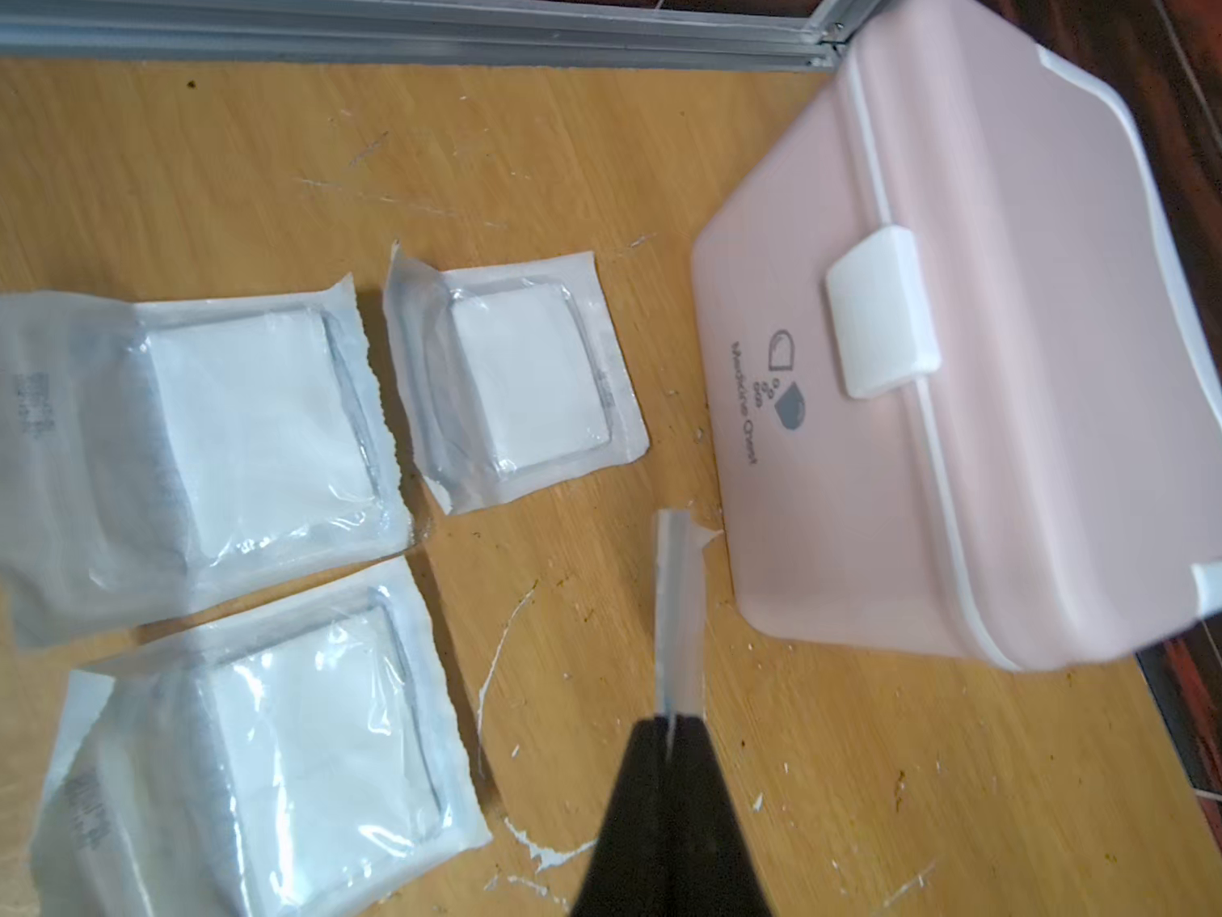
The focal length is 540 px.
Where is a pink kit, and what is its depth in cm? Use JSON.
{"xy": [996, 325], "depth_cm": 15.2}
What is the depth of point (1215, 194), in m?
0.345
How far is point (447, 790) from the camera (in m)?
0.190
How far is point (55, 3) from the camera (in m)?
0.202
